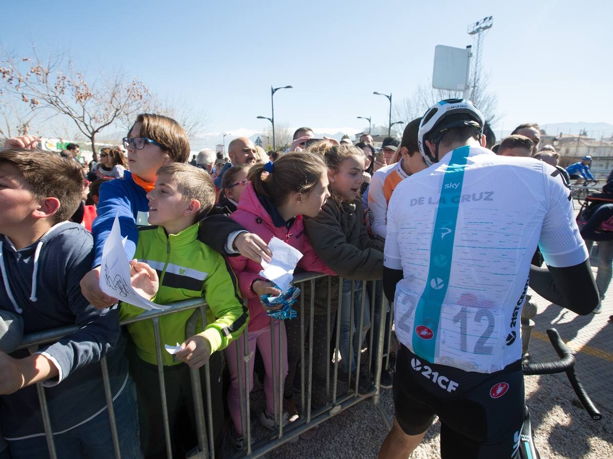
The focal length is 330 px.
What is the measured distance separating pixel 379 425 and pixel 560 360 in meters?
1.36

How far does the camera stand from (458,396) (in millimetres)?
1423

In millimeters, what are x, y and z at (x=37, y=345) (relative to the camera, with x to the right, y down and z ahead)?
(-1115, 481, 1327)

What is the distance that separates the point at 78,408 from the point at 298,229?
1.49 m

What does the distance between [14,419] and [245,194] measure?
1.54 m

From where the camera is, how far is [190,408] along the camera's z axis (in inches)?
75.2

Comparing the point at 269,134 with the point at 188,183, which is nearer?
the point at 188,183

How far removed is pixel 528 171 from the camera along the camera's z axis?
1.28 m

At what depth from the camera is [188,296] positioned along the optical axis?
1.70 meters

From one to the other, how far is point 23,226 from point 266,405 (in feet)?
6.56

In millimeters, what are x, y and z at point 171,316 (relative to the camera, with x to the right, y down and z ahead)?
(-718, 466, 1719)

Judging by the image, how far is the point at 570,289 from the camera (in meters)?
1.39

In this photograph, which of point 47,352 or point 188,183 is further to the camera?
point 188,183

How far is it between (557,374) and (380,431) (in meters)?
2.05

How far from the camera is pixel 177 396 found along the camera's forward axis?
1.85 metres

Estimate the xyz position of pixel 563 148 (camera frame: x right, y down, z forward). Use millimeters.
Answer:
(26447, -8389, 33951)

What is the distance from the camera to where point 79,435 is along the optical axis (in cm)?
146

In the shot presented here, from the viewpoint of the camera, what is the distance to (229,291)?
1.70 m

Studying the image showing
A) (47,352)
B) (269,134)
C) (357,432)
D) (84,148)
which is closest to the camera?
(47,352)

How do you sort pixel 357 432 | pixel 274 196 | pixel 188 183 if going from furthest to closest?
pixel 357 432, pixel 274 196, pixel 188 183

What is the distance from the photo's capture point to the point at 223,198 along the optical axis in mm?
3290

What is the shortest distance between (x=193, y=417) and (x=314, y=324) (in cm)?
99

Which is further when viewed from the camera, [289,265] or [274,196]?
[274,196]
